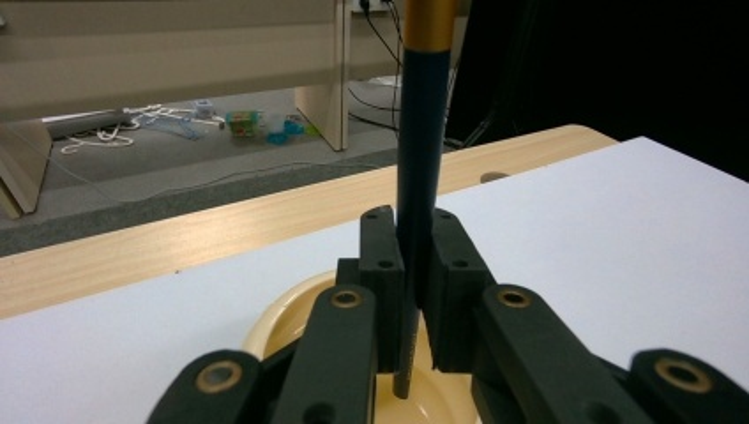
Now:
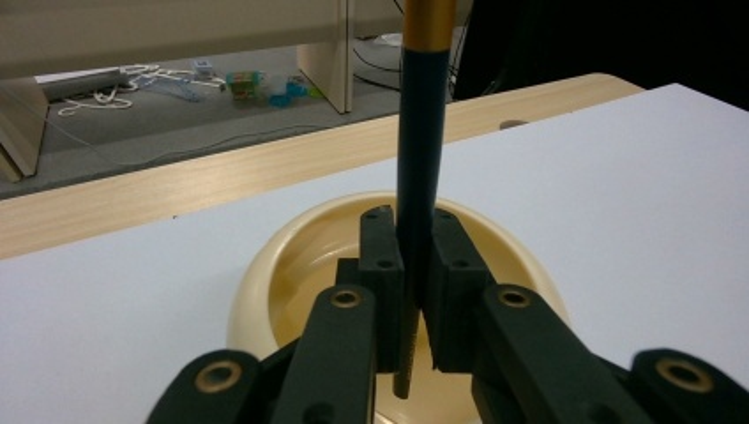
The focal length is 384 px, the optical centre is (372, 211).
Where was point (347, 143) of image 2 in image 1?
[338, 196]
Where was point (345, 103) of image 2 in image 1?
[341, 141]
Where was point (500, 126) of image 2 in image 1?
[482, 179]
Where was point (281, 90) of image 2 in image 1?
[279, 129]
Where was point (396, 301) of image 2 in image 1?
on the gripper
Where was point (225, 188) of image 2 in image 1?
[224, 241]
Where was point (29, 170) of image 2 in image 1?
[29, 207]
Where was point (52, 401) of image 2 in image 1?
out of view
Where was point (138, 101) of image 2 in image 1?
[140, 139]
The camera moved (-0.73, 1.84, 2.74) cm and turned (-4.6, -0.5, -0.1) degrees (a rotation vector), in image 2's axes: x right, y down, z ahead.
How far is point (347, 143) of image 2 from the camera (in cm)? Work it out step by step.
Match in image 1: (338, 196)
Lens distortion: small
Corrected for the turn = (338, 196) rotated by (4.6, 0.5, 0.1) degrees = (341, 165)
Parallax in y = 165 - 143 = 22 px
Pixels from centre = 165 - 211 = -46 px
Depth = (focal length · move down - pixels from centre · move ahead) / parallax = (384 · 1.84 - (-46) · 2.74) / 22 = (706.56 - (-126.04)) / 22 = 832.6 / 22 = 37.8 cm
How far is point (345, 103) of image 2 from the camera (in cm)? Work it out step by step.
Match in image 1: (341, 141)
Lens distortion: small
Corrected for the turn = (341, 141) rotated by (4.6, 0.5, 0.1) degrees = (344, 109)
Parallax in y = 109 - 103 = 6 px, too small to triangulate
Depth by eye ≈ 166.1 cm
